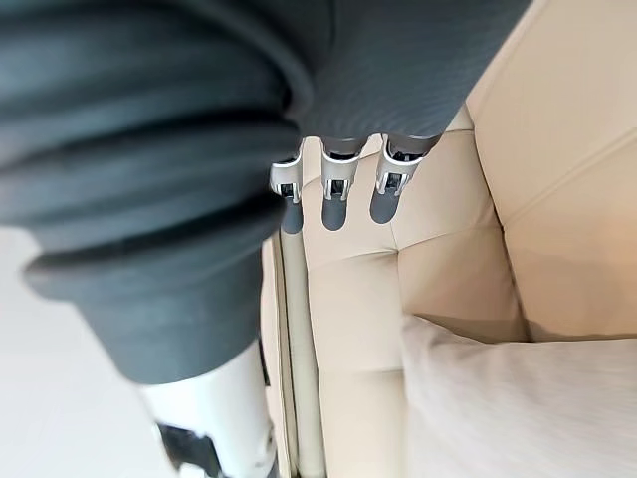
<question>please estimate depth for the spot at (175, 456)
Report lengths in inches.</question>
<answer>Its depth is about 2.7 in.</answer>
<question>Calculate the distance from the spot at (439, 236) to the spot at (465, 361). Report lengths in inches.</question>
<answer>It comes to 8.5 in.</answer>
<question>What depth would a depth sensor at the camera report for the spot at (413, 133) in inches?</question>
<answer>The spot at (413, 133) sits about 3.7 in away.</answer>
<question>I want to know how far the spot at (465, 361) is from the camera. Report lengths in inches.</question>
<answer>Its depth is about 13.2 in.</answer>
<question>the spot at (291, 374) further from lens than the spot at (591, 249)
Write 1 for yes and 0 for no.</question>
<answer>1</answer>
<question>How far does the camera sit from the spot at (439, 236) in inches?</question>
<answer>The camera is 19.2 in from the spot at (439, 236).</answer>
